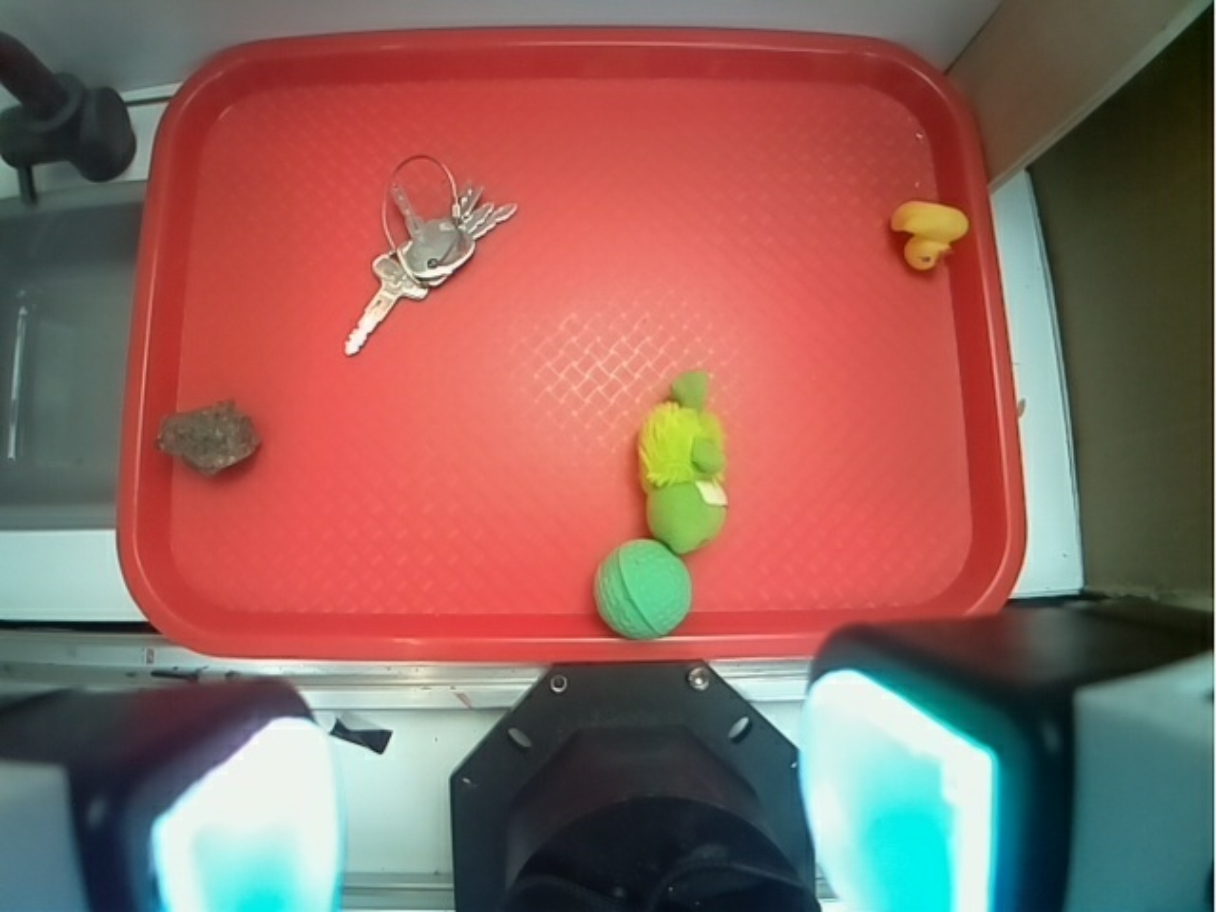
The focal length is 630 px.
Q1. Is the rock at (209, 436) more than 2 cm wide, edge to edge?
A1. yep

Q2. Say how far the red tray at (572, 627) is from the rock at (209, 436). I need it in centimetres. Answer in a sentence.
A2. The distance of the red tray at (572, 627) from the rock at (209, 436) is about 17.7 cm.

Q3. The green ball at (643, 588): how wide? I need it in centimetres. Answer in a sentence.
A3. A gripper closing on the green ball at (643, 588) needs an opening of about 3.8 cm.

